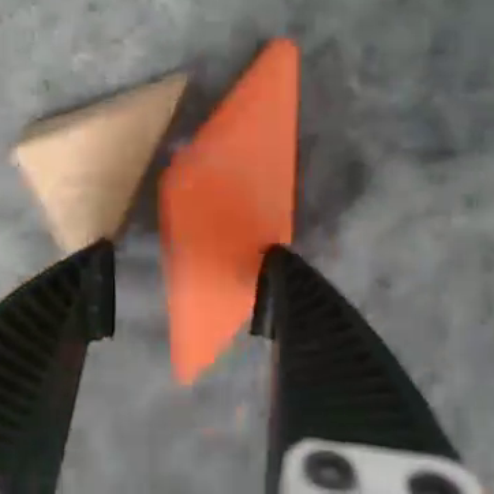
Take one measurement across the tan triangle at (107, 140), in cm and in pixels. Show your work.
Physical size ≈ 2.1 cm
Edge pixels: (94, 102), (130, 205)
Apparent size = √((130 - 94)² + (205 - 102)²) = 109 px
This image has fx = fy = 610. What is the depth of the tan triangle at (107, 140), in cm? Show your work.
Distance from the camera = focal length × physical size / apparent size = 610 × 2.1 / 109 = 11.8 cm
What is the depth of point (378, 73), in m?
0.113
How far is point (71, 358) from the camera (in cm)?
10.3
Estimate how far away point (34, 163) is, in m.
0.116
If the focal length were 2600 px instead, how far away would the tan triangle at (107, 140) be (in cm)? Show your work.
Distance from the camera = focal length × physical size / apparent size = 2600 × 2.1 / 109 = 50.1 cm
